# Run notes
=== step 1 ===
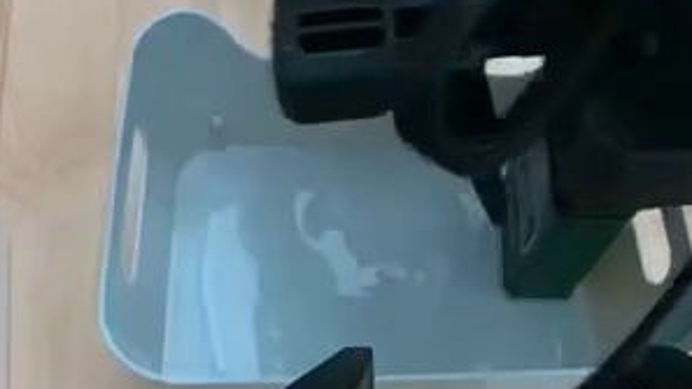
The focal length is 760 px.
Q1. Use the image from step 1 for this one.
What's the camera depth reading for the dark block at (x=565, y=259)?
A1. ~11.3 in

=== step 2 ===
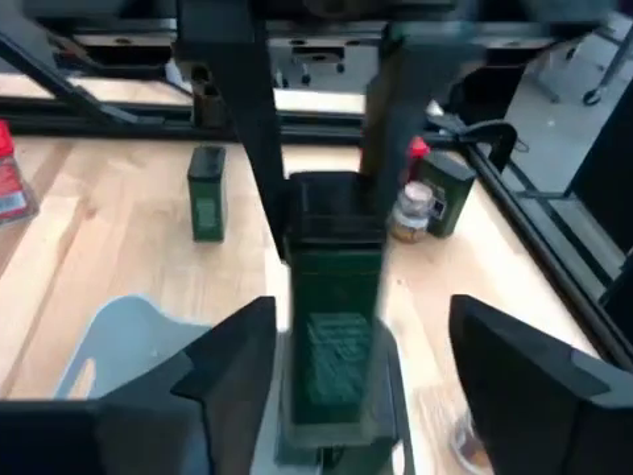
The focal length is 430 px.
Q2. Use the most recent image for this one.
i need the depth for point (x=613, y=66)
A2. ~123.1 in

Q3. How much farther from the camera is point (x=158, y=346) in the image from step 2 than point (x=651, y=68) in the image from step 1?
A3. 6.5 in

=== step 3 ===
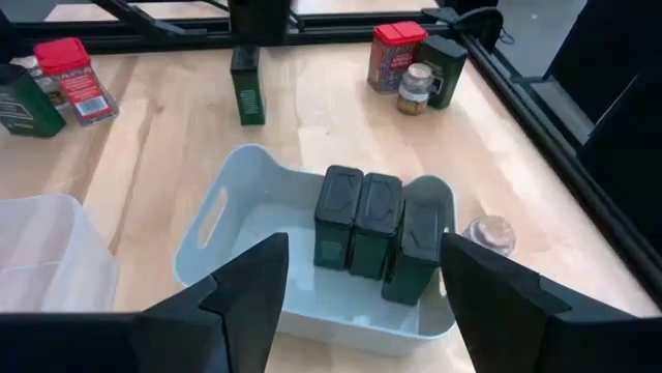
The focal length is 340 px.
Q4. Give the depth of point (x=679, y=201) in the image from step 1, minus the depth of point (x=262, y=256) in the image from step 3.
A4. 3.5 in

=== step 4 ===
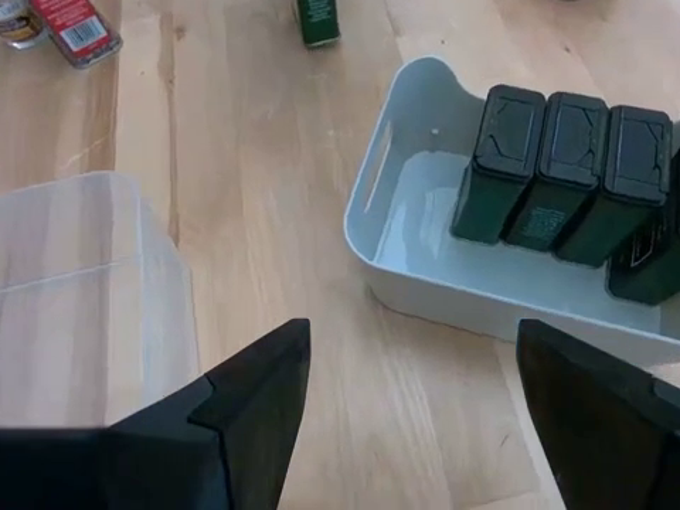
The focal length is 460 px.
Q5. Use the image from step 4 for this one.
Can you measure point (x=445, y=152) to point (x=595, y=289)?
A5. ~5.4 in

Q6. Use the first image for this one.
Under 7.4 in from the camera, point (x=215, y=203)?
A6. no

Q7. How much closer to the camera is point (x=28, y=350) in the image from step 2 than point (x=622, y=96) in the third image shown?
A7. 34.8 in

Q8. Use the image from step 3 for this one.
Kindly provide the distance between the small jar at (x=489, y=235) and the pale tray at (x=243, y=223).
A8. ~8.8 in

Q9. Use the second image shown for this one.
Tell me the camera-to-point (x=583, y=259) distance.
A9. ~71.4 in

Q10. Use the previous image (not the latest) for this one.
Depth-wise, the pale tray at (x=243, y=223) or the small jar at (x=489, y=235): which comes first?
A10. the small jar

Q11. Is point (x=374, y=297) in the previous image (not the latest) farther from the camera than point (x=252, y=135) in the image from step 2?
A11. yes

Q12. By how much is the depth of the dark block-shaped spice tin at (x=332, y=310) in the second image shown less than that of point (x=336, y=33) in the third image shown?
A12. 17.2 in

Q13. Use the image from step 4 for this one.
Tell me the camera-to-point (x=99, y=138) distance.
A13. ~14.6 in

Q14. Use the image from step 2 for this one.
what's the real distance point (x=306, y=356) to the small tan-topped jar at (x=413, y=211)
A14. ~13.2 in

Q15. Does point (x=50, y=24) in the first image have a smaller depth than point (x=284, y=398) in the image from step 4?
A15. no

